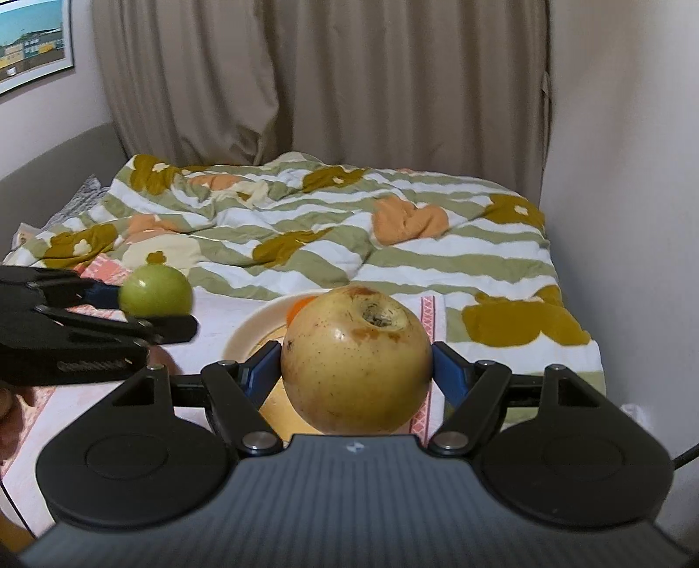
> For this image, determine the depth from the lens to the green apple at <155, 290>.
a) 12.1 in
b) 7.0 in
b) 7.0 in
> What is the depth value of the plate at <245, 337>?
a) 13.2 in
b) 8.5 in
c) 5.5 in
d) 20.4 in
a) 13.2 in
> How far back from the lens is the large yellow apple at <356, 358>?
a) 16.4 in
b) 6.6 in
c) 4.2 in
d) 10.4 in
c) 4.2 in
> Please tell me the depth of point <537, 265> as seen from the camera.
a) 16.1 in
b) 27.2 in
b) 27.2 in
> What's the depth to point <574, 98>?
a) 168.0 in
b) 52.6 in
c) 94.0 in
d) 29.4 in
d) 29.4 in
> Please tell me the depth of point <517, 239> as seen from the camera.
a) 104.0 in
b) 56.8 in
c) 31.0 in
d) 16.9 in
c) 31.0 in
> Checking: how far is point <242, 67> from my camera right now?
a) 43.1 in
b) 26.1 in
a) 43.1 in
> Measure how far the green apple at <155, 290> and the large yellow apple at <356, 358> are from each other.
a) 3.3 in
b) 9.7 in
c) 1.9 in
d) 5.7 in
d) 5.7 in
